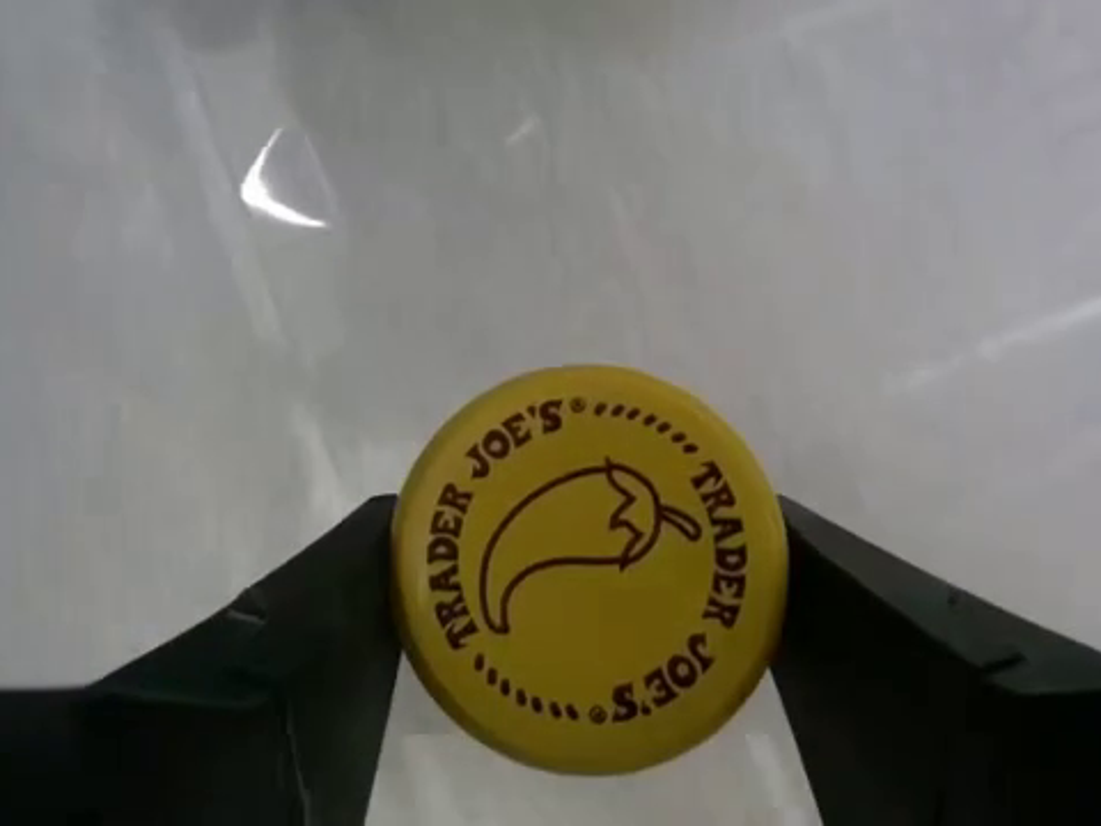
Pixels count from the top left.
Prompt: Estimate the distance between the camera and the round yellow lid at (x=590, y=570).
Response: 8.7 cm

Prompt: Before I do anything, I need to know how wide the round yellow lid at (x=590, y=570) is.
Response: 4.5 cm

